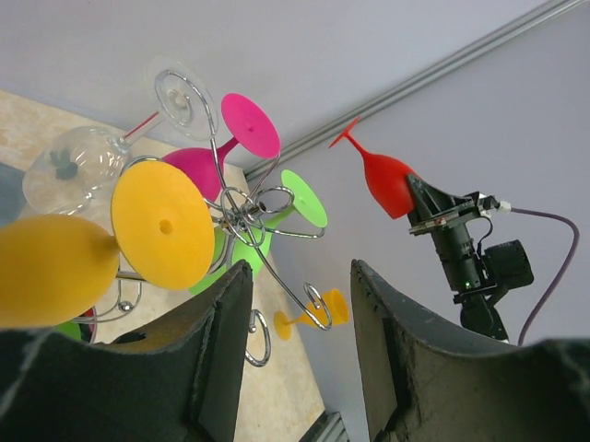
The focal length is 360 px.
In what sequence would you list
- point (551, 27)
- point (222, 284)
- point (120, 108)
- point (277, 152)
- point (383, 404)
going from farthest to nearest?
point (551, 27), point (120, 108), point (277, 152), point (222, 284), point (383, 404)

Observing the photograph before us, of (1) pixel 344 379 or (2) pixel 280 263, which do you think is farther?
(2) pixel 280 263

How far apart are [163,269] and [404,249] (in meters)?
0.808

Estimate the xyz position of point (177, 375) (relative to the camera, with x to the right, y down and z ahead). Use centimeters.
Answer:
(-2.1, 2.7, 6.2)

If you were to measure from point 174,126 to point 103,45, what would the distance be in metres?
0.389

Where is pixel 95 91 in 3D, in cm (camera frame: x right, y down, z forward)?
(-34.3, -21.9, 59.9)

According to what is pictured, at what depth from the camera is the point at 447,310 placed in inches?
34.27

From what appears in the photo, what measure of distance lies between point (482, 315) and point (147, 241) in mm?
513

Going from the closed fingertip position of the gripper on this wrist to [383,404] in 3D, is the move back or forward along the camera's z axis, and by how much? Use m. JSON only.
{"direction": "back", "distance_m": 0.060}

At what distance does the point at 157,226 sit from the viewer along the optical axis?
20.0 centimetres

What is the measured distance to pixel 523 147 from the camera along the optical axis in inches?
32.48

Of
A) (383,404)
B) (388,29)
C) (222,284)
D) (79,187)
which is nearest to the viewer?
(383,404)

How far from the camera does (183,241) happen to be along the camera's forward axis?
0.216 meters

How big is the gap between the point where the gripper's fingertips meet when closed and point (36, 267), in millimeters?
175

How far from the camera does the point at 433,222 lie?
55.1 centimetres

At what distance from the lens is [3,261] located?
0.219 m

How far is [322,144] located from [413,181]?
0.508 m

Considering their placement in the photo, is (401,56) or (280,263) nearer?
(401,56)

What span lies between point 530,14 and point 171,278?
1.022 metres

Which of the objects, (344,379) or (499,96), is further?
(344,379)

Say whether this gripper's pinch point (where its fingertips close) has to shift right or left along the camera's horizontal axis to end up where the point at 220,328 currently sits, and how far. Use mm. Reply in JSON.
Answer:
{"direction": "left", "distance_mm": 21}

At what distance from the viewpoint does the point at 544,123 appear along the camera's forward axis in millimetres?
810

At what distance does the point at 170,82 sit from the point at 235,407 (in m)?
0.235

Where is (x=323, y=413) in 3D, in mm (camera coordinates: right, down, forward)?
(61, 500, 929)

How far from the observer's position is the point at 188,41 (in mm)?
576

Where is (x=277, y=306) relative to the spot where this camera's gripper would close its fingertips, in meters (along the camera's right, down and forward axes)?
(-0.059, 0.199, 0.781)

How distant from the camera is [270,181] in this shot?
3.577 ft
